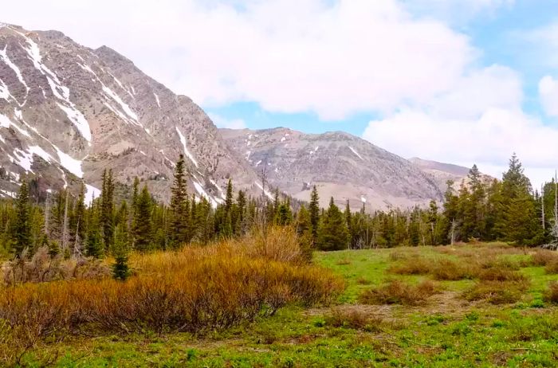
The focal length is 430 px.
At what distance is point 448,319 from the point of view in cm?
1442

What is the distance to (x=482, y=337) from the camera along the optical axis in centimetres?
1166

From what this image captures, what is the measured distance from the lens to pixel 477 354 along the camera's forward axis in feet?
33.6

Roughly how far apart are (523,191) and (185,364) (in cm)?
6014

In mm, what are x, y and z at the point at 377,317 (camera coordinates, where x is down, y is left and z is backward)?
(4663, -3438, -15094)

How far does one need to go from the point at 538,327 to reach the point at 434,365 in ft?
14.8

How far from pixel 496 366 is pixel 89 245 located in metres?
57.6

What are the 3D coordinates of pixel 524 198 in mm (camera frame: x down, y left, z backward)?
(1720, -28684, -50406)

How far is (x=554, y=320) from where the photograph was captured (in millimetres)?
12414

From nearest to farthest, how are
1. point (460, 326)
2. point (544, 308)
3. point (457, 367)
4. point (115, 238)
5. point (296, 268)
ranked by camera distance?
point (457, 367)
point (460, 326)
point (544, 308)
point (296, 268)
point (115, 238)

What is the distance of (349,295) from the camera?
2066cm

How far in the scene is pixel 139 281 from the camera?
1555 cm

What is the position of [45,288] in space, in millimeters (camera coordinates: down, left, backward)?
(3621, 8083, -14930)

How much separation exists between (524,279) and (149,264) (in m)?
18.1

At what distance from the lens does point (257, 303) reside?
631 inches

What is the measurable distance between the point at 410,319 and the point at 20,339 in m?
11.8

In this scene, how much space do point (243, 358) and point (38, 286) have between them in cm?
920

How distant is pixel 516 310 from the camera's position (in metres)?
14.9

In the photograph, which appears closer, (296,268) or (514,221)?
(296,268)

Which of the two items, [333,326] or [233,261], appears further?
[233,261]

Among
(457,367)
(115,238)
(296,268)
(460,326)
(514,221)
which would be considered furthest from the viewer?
(115,238)

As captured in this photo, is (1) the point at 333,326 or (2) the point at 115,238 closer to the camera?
(1) the point at 333,326

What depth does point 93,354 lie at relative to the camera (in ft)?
38.3
